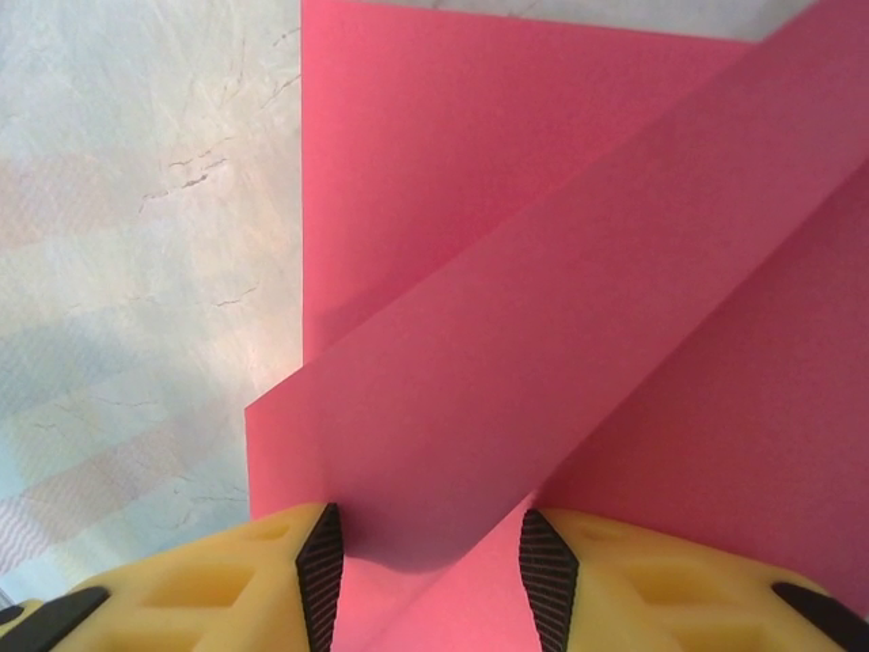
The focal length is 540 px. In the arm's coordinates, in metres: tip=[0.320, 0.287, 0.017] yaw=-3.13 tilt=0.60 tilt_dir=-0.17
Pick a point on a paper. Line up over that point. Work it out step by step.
Paper: at (523, 329)
Where the gripper would land: (436, 529)
Offset right in the image ≈ 0.014 m
Offset up in the image ≈ 0.040 m
Image right, in the arm's axes = (cos(yaw), sin(yaw)) = (cos(-3.13), sin(-3.13)) = (-1.000, -0.012)
Image up, in the arm's axes = (-sin(yaw), cos(yaw)) = (0.012, -1.000)
Move = offset right * image right + offset up * image up = 0.014 * (-1.000, -0.012) + 0.040 * (0.012, -1.000) = (-0.014, -0.040) m
Target = tip + move = (0.320, 0.287) + (-0.014, -0.040) = (0.306, 0.247) m
Length of the move = sqrt((-0.014)^2 + (-0.040)^2) = 0.042 m
Lined up already (within 0.02 m)? 0.042 >= 0.02, so no
